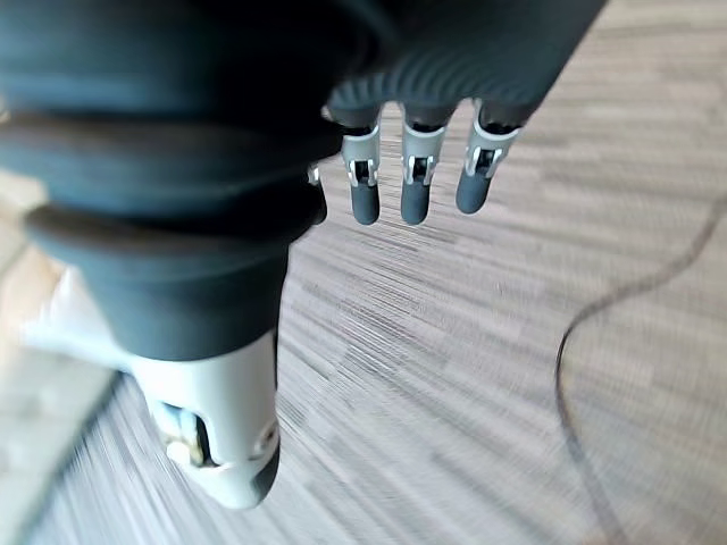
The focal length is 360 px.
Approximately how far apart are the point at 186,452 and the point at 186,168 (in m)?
0.060

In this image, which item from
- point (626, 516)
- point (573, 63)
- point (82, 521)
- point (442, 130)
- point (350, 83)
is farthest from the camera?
point (82, 521)

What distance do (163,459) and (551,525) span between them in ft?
3.129

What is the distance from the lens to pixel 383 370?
72.7 centimetres

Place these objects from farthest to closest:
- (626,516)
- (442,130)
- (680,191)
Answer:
1. (680,191)
2. (626,516)
3. (442,130)

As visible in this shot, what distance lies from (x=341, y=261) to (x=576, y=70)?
63.7 cm

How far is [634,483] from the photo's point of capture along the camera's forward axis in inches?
18.11

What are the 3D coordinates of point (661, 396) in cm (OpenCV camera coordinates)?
(42.1, 14.3, 47.9)

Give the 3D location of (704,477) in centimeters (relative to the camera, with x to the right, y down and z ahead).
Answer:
(43.3, 22.6, 42.5)

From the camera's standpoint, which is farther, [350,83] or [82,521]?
[82,521]

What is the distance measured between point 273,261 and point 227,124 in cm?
2.1

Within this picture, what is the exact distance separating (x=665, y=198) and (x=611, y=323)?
22.2 centimetres

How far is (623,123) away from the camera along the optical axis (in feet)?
2.114

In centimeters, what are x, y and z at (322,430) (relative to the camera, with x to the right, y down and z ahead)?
(-5.2, 29.6, 75.4)

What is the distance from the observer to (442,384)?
648 mm

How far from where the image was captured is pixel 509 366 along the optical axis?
0.596 meters

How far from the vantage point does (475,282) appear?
68.5cm

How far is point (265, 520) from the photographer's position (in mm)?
754

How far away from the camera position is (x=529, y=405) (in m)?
0.560

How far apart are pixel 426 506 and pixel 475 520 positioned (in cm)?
7.9

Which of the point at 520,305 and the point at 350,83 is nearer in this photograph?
the point at 350,83

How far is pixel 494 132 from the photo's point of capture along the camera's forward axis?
0.425 feet

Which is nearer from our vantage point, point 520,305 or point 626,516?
point 626,516
